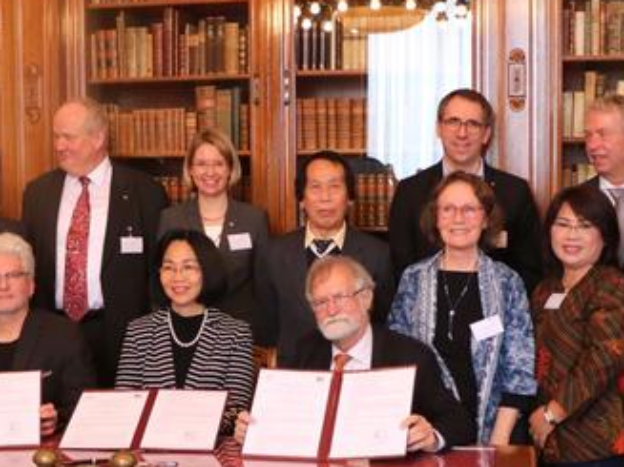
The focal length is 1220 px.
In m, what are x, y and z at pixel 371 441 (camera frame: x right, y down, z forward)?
(0.14, 0.50, 2.92)

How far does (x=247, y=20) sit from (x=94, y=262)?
1374 mm

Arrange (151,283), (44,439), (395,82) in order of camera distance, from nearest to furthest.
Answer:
(44,439) → (151,283) → (395,82)

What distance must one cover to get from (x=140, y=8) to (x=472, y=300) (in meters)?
2.38

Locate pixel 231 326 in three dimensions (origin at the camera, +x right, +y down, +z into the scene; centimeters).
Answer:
(-24, 28, 356)

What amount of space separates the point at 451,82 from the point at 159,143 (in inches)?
49.9

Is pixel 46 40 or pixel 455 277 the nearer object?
pixel 455 277

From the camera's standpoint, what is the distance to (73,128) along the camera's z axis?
426cm

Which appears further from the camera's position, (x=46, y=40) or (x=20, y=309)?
(x=46, y=40)

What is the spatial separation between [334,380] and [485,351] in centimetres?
63

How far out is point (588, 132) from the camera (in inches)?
159

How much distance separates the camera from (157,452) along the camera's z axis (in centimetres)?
306

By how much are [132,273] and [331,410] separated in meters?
1.53

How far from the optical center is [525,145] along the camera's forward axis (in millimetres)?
4787

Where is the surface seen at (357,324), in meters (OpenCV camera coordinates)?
(0.12, 0.24, 3.19)

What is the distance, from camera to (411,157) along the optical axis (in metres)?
5.02

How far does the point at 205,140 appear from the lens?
4305 millimetres

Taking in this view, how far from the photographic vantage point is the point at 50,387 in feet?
11.2

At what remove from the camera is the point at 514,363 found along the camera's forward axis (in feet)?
11.5

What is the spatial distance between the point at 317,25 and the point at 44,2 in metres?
1.13

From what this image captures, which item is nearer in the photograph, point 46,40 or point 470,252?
point 470,252

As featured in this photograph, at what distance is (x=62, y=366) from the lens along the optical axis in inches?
137

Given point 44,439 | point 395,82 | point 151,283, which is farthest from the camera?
point 395,82
